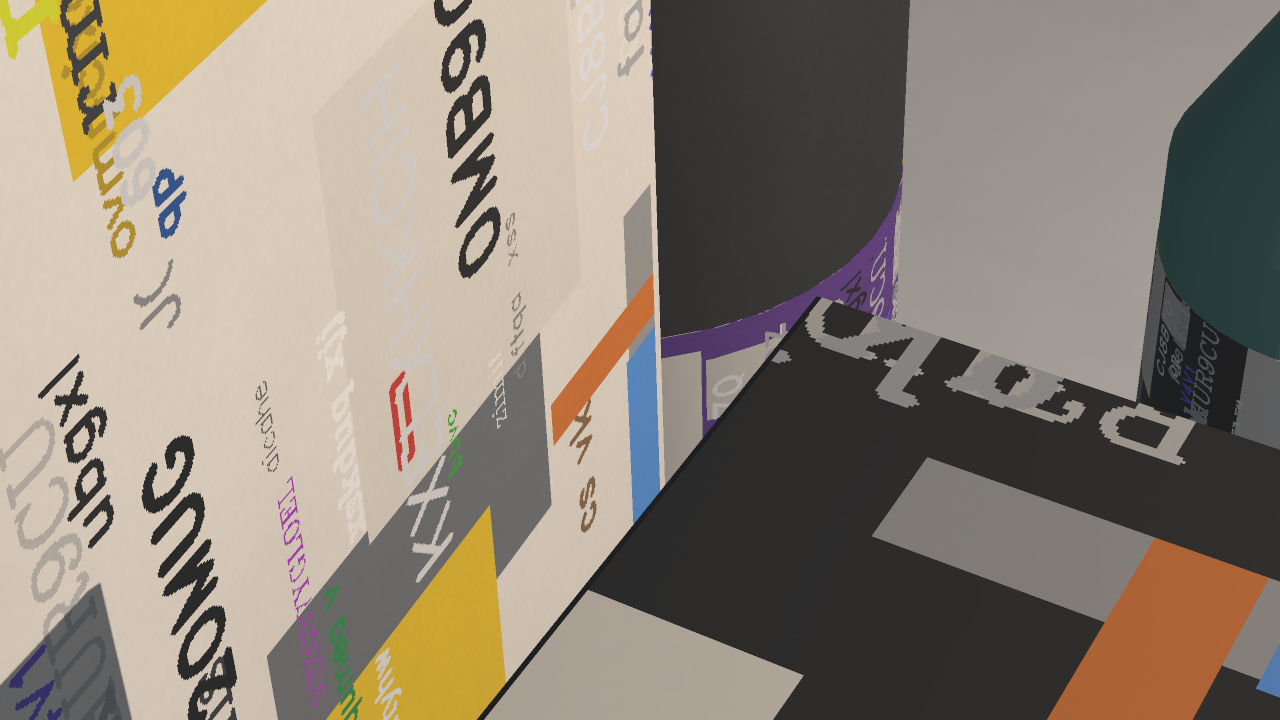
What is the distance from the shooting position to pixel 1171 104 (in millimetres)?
672

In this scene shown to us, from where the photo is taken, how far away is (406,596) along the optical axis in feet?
0.812

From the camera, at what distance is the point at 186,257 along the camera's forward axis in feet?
0.640

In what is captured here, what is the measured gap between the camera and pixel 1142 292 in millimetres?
616

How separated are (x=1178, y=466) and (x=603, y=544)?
0.132 m

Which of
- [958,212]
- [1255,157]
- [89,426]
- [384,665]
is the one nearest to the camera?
[89,426]

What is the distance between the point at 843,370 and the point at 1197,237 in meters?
0.274

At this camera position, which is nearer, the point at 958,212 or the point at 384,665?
the point at 384,665

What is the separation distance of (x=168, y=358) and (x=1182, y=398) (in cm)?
29.0

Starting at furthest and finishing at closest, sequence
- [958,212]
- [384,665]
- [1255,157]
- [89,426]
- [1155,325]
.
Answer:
[958,212], [1155,325], [1255,157], [384,665], [89,426]

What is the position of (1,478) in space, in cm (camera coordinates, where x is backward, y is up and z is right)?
(-18.1, -0.8, -4.4)

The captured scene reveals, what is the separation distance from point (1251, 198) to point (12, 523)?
28.3cm

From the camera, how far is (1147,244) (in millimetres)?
629

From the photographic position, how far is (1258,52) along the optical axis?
430mm

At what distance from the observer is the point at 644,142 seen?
27.0 centimetres

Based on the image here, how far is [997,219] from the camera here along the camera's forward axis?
25.12 inches

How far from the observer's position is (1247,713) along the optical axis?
151 millimetres

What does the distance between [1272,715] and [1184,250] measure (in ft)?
0.978

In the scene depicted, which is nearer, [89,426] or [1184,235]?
[89,426]

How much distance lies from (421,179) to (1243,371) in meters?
0.245

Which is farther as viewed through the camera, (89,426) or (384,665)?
(384,665)

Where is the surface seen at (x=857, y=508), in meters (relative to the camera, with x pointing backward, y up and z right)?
(-0.164, -0.009, 0.014)

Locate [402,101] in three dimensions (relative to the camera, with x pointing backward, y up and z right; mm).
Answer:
(-219, 21, -20)
